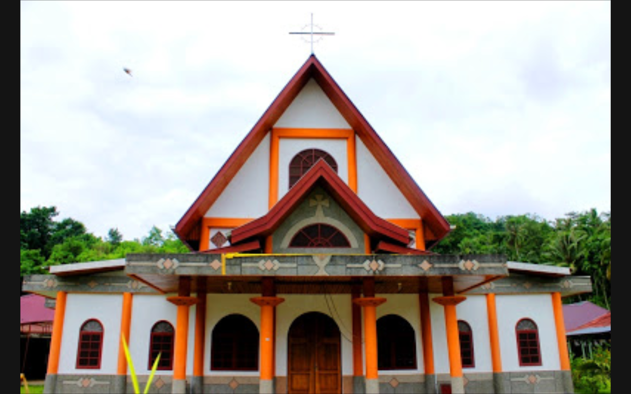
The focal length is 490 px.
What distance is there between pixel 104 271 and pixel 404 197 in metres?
8.64

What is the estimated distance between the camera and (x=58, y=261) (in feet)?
130

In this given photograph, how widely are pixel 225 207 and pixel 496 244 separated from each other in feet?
131

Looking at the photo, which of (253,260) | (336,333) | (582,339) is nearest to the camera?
(253,260)

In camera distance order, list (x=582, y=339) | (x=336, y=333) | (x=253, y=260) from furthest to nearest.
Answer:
(x=582, y=339) > (x=336, y=333) > (x=253, y=260)

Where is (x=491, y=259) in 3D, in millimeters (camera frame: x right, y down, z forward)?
(3815, 1350, 10508)

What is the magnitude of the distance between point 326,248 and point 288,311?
8.16 feet

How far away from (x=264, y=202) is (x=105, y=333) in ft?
18.2

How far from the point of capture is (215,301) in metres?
13.0

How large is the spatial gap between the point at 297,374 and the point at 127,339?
470 cm

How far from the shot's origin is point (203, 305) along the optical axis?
12742 mm

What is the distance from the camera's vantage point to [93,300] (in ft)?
43.7

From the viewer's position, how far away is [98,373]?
1280 centimetres

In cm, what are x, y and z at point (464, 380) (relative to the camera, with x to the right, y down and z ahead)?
(398, 492, 1301)

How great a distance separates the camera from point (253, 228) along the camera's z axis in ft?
35.5

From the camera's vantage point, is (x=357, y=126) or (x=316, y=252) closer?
(x=316, y=252)

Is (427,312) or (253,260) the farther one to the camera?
(427,312)

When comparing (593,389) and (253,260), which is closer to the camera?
(253,260)

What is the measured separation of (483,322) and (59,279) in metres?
11.8

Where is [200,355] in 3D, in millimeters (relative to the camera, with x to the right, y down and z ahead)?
(-2922, 4053, 12375)

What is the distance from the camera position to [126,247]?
5031cm

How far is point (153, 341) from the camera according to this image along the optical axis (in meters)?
13.1

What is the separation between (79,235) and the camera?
50875mm
